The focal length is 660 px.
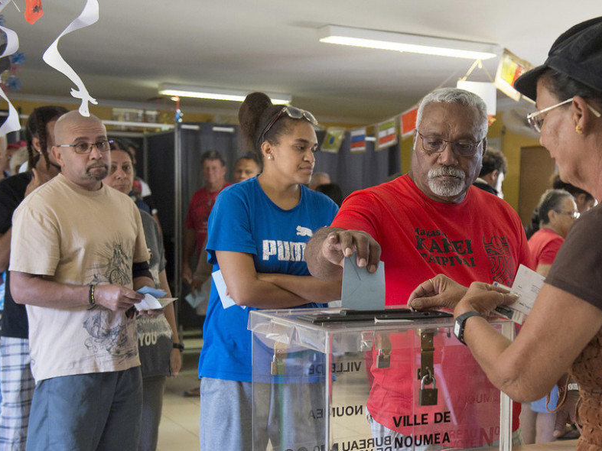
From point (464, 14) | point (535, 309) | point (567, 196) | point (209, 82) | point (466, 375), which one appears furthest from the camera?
point (209, 82)

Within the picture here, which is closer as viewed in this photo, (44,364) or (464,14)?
(44,364)

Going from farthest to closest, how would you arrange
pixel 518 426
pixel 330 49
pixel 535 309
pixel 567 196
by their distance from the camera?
pixel 330 49 → pixel 567 196 → pixel 518 426 → pixel 535 309

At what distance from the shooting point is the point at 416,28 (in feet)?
18.8

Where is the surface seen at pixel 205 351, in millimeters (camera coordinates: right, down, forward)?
(-295, 388, 2061)

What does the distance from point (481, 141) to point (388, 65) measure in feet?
18.3

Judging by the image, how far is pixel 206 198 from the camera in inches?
233

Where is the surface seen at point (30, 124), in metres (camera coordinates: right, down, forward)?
(-1.09, -0.41, 2.72)

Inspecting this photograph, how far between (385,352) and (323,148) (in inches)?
241

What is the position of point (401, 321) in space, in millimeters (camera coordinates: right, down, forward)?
(177, 168, 1157)

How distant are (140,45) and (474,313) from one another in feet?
19.1

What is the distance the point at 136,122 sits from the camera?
6.58m

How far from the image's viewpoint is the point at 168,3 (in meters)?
5.03

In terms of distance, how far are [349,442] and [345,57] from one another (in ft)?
19.8

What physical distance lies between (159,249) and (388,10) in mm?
3078

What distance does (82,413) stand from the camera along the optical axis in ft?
6.99

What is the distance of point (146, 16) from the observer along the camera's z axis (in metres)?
5.36

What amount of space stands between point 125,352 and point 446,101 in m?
1.36

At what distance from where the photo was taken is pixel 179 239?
247 inches

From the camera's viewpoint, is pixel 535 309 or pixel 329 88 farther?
pixel 329 88

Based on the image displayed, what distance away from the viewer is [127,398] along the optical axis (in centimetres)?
230

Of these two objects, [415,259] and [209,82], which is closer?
[415,259]

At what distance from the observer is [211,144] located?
21.1 feet
